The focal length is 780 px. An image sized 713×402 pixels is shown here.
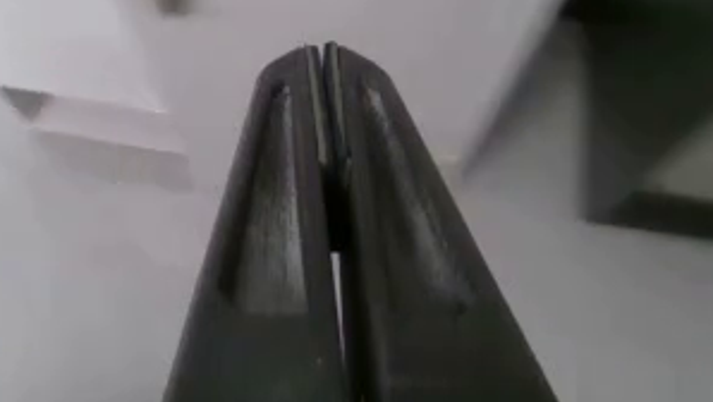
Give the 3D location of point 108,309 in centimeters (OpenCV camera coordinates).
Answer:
(-29.8, 13.0, 91.8)

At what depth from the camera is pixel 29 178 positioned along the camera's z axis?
95.9 centimetres

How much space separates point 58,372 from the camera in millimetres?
897

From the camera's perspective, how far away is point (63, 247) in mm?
937

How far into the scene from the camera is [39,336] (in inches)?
35.69

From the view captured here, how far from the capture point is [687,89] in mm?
779

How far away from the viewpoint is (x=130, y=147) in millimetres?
980

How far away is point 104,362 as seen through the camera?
901mm

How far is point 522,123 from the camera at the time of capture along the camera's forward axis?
3.487 feet

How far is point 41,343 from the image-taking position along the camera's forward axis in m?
0.904
